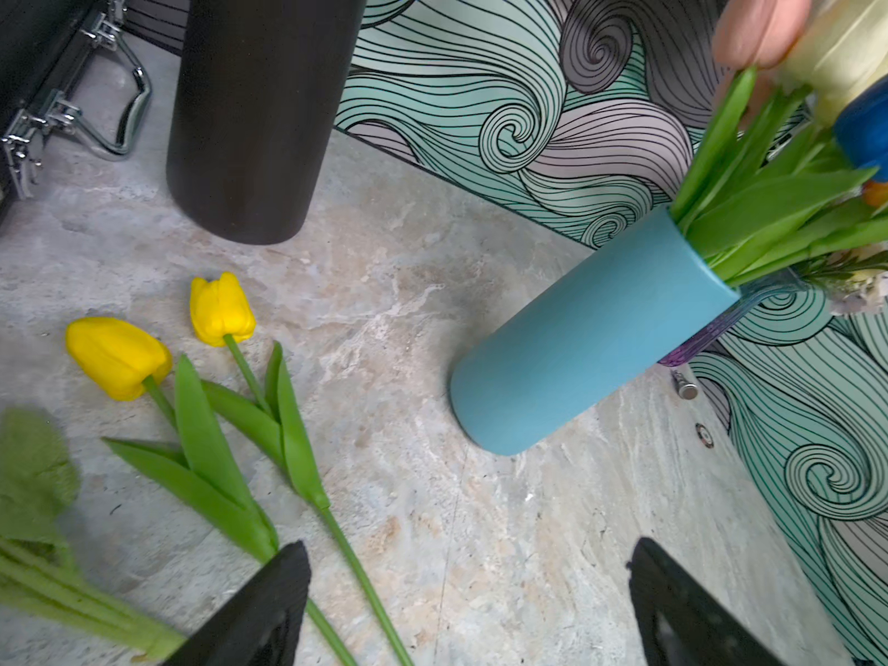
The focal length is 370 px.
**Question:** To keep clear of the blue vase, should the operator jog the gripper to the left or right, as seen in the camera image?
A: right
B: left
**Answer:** B: left

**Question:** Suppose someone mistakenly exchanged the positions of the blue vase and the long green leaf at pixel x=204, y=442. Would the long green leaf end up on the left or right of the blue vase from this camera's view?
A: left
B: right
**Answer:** B: right

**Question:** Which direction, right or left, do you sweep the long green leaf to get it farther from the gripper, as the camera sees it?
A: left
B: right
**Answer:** A: left

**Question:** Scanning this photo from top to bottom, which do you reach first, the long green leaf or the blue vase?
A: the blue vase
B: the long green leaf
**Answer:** A: the blue vase

